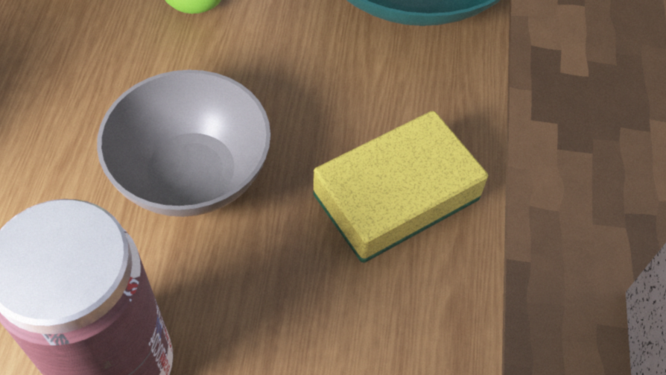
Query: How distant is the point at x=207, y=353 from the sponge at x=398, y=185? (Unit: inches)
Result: 6.9 inches
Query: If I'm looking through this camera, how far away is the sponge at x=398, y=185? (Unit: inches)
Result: 22.4 inches
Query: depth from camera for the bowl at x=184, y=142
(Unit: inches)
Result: 24.4 inches
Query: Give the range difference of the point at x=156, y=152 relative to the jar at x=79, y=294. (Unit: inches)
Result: 8.8 inches
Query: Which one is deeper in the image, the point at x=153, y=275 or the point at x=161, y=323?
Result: The point at x=153, y=275
